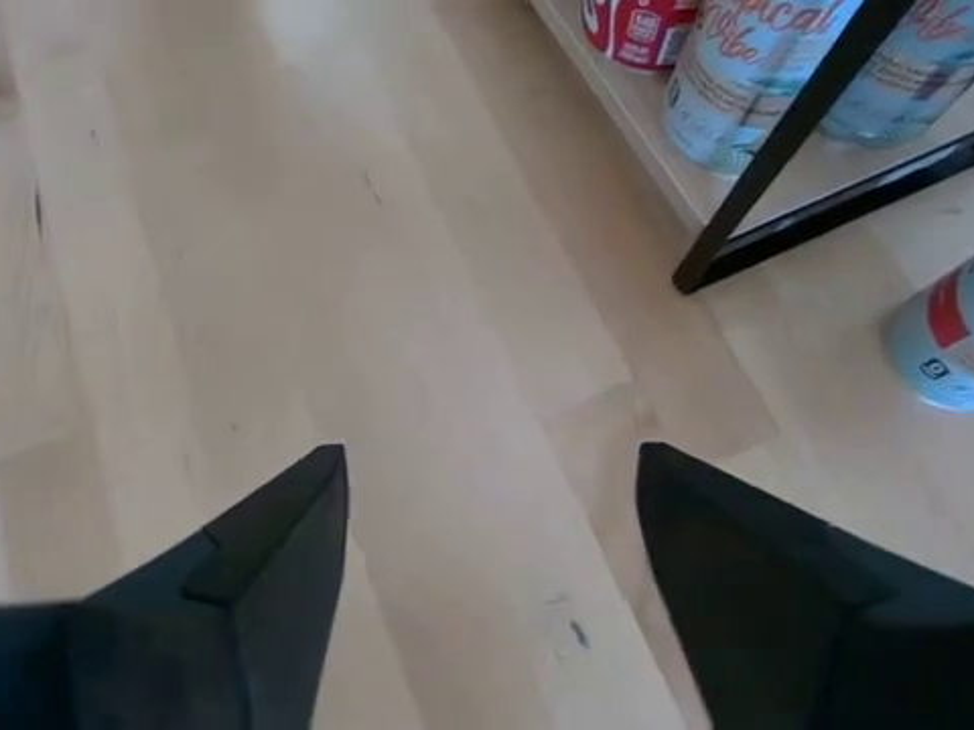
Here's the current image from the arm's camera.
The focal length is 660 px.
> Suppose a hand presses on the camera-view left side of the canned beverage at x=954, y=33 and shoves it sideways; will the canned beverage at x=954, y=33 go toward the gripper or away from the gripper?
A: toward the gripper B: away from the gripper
B
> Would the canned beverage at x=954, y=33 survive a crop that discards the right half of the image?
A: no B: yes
A
